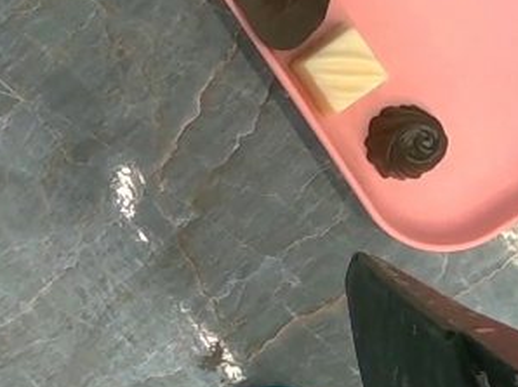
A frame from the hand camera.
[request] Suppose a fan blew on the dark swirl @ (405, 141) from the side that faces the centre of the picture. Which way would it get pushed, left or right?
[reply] right
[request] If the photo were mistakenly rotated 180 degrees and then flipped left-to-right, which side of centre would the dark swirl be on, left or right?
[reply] right
